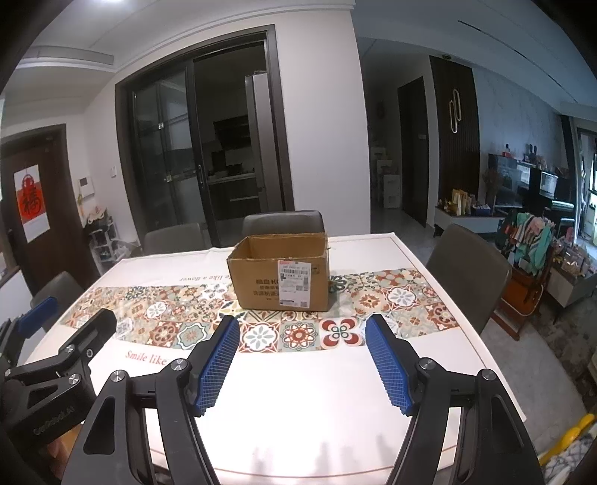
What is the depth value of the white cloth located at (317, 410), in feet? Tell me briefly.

1.1 feet from the camera.

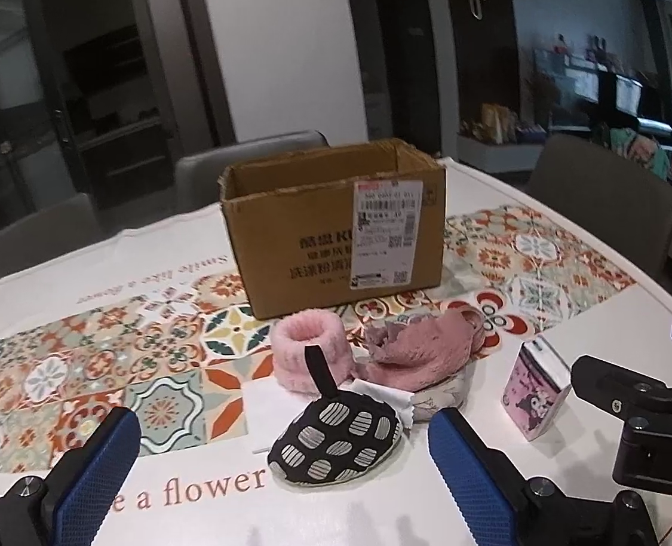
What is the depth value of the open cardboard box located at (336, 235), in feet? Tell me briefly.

1.2 feet from the camera.

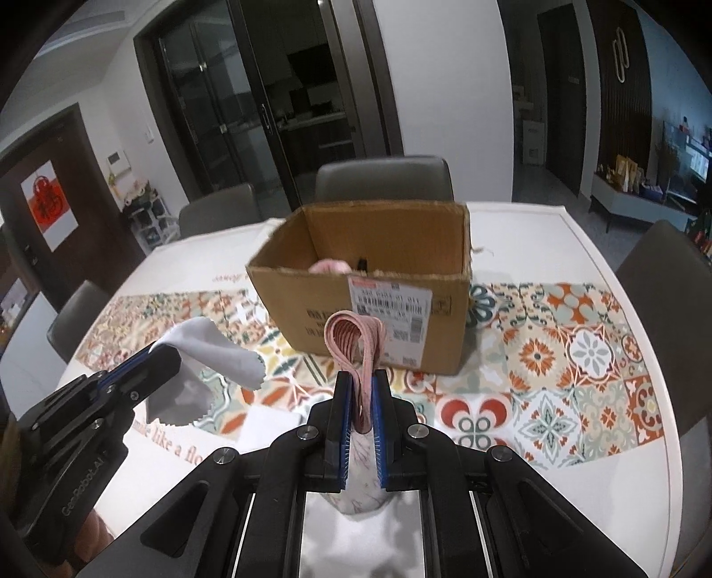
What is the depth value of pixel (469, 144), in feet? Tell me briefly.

3.7 feet from the camera.

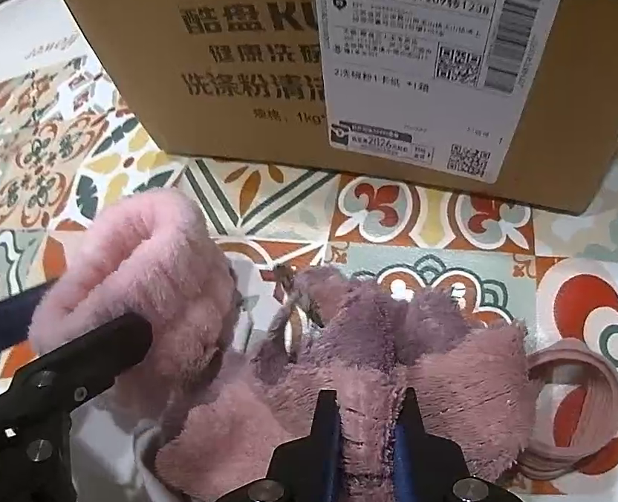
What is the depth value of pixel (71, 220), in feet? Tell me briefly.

0.8 feet from the camera.

